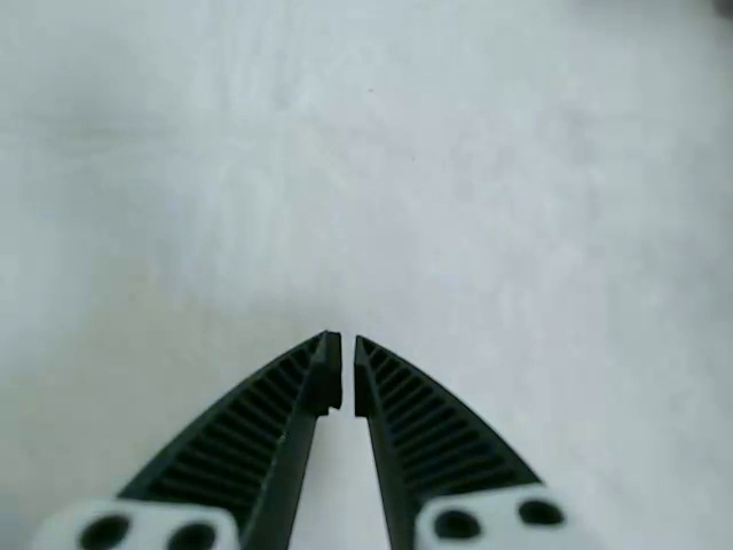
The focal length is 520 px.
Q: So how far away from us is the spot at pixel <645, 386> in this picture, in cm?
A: roughly 14.7 centimeters
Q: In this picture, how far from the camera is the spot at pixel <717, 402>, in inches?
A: roughly 5.7 inches
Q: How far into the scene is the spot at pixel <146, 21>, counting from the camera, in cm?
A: roughly 19.1 centimeters
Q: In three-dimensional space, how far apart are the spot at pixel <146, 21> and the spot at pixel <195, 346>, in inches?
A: roughly 4.8 inches
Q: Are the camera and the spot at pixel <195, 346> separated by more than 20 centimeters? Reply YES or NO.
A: NO
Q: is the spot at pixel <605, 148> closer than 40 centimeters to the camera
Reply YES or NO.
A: YES
